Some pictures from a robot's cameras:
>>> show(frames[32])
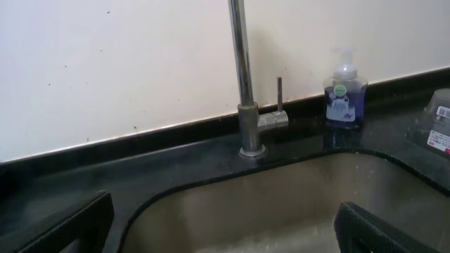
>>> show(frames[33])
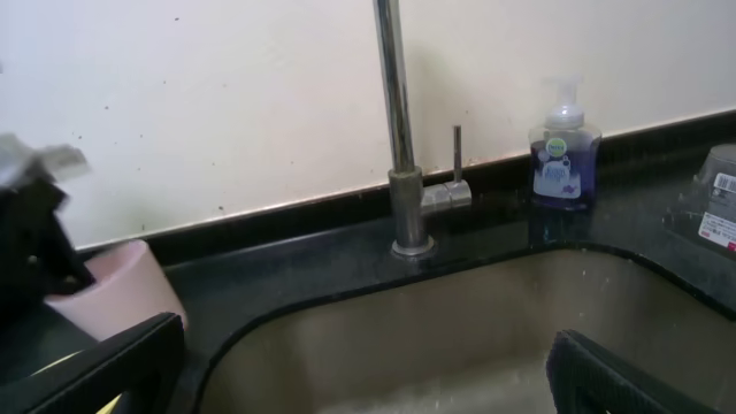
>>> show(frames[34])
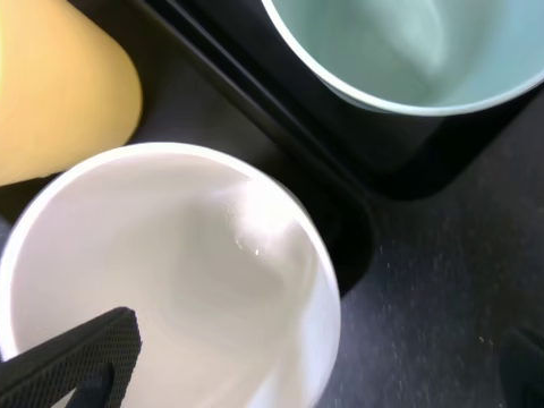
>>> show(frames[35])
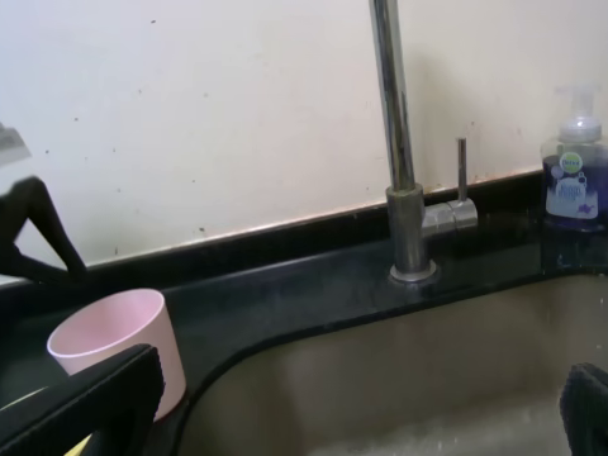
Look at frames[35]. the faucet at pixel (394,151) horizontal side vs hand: right
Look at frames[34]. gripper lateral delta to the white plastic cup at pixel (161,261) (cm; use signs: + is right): -6
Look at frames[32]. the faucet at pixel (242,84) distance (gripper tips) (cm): 33
